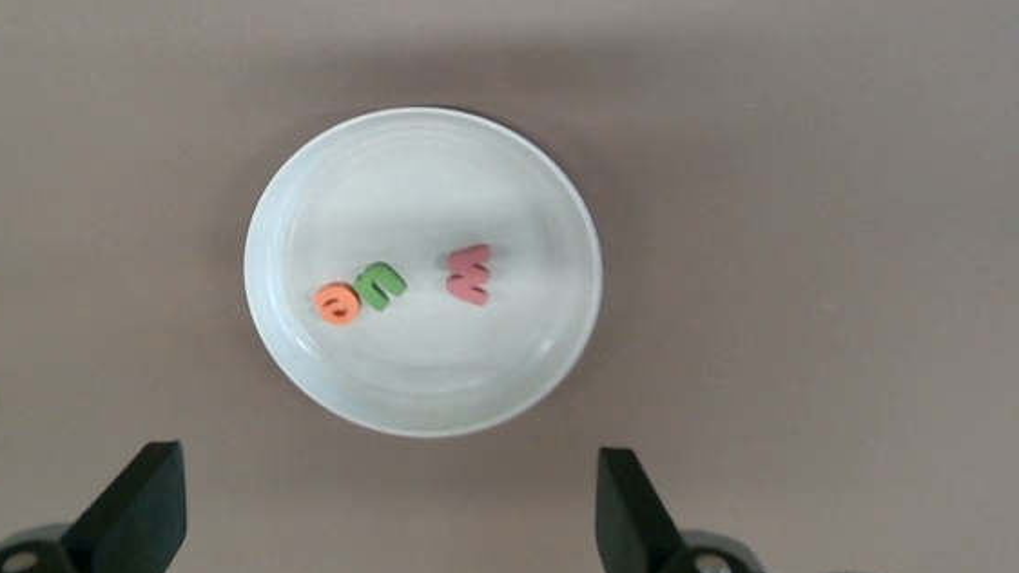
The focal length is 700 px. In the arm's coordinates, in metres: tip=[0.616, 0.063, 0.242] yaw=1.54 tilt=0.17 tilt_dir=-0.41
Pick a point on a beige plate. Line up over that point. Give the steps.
Beige plate: at (403, 176)
Where the gripper would land: (447, 193)
Gap right in the image ≈ -0.024 m
Gap up in the image ≈ 0.009 m
Image right, in the arm's axes = (cos(yaw), sin(yaw)) = (cos(1.54), sin(1.54)) = (0.031, 1.000)
Image up, in the arm's axes = (-sin(yaw), cos(yaw)) = (-1.000, 0.031)
Move = gap right × image right + gap up × image up = -0.024 × (0.031, 1.000) + 0.009 × (-1.000, 0.031) = (-0.010, -0.024) m
Target = tip + move = (0.616, 0.063) + (-0.010, -0.024) = (0.606, 0.039) m
Distance to move = √((-0.010)² + (-0.024)²) = 0.026 m
Already lined up (within 0.02 m)? 0.026 ≥ 0.02, so no
